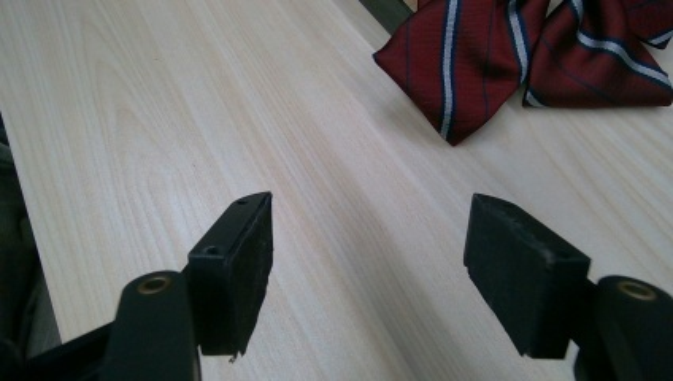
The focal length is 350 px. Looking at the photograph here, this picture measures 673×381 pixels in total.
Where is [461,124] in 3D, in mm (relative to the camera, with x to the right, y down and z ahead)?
(61, -32, 167)

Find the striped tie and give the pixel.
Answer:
(508,54)

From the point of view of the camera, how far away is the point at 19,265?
9.52 inches

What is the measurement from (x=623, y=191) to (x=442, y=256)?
0.299 ft

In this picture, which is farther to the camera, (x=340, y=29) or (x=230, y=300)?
(x=340, y=29)

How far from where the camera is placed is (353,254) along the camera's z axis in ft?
0.543

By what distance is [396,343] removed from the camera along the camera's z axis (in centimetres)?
15.1

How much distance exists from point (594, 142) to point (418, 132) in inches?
3.39

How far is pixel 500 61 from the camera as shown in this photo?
16.2 centimetres

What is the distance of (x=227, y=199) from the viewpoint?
0.182 metres

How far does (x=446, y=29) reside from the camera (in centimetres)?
16.1

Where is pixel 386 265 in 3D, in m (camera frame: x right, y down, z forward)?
(0.024, 0.036, 0.162)

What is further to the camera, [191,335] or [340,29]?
[340,29]

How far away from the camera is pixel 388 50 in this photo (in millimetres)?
164

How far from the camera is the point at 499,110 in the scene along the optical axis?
0.592 ft

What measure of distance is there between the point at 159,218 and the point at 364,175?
0.111 metres

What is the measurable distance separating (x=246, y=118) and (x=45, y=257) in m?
0.130
